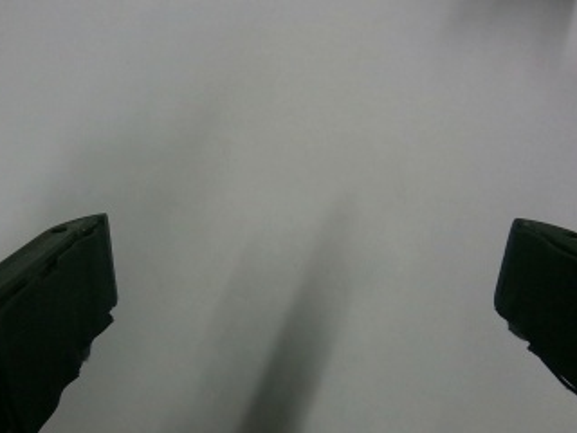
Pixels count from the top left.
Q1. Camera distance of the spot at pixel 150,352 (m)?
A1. 0.143 m

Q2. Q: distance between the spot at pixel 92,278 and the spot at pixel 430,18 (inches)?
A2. 8.7 in

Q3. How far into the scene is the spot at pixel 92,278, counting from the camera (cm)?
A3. 7.5 cm

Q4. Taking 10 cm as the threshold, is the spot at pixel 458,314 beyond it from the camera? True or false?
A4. true

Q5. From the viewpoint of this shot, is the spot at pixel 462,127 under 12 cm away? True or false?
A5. false

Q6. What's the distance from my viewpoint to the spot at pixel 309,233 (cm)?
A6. 16.8 cm

